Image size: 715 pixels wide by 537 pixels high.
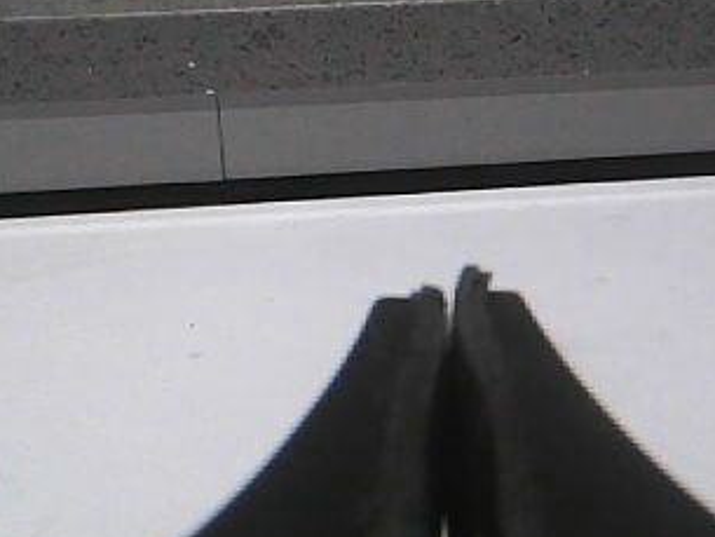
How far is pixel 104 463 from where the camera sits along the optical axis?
0.397 m

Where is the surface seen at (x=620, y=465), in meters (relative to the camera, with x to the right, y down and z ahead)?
(0.019, 0.014, 0.087)

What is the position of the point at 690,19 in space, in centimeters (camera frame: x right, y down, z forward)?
(14.6, -10.8, 48.9)

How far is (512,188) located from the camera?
53.9 cm

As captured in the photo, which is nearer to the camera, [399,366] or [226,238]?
[399,366]

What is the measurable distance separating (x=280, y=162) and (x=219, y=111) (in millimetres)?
39

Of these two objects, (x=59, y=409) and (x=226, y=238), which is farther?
(x=226, y=238)

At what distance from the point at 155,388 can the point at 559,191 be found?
21.1 cm

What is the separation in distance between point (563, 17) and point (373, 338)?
0.399m

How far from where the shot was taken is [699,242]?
0.487 metres

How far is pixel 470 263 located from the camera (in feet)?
1.595

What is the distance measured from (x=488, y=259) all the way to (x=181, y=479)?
16.6 cm

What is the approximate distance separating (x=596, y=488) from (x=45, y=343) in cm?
39.6

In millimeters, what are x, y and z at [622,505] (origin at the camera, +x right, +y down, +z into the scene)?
(18, 16, 80)

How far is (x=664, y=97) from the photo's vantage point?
20.38 inches

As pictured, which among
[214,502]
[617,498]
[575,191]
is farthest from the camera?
[575,191]

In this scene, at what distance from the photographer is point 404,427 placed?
3.83 inches

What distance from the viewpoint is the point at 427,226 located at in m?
0.514

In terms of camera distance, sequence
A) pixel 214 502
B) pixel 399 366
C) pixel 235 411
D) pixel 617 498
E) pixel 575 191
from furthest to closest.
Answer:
pixel 575 191 > pixel 235 411 > pixel 214 502 > pixel 399 366 > pixel 617 498

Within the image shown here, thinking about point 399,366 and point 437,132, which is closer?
point 399,366

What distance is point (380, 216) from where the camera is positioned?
52.5 cm

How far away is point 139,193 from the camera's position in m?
0.549
